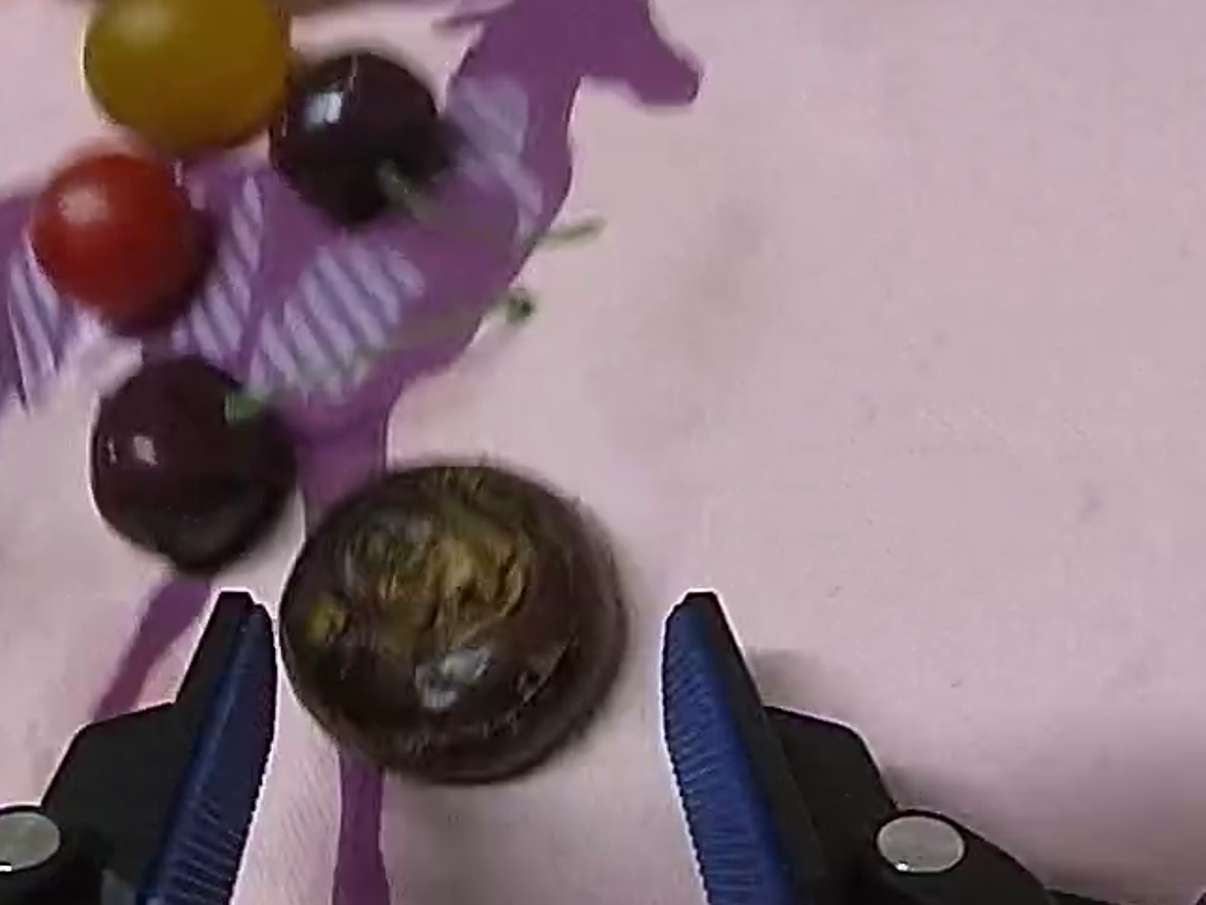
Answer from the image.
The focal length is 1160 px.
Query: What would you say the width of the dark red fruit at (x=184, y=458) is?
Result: 30 millimeters
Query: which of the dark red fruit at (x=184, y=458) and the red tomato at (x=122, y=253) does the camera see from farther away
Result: the red tomato
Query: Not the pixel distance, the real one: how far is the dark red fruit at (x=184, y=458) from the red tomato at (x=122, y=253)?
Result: 49 millimeters
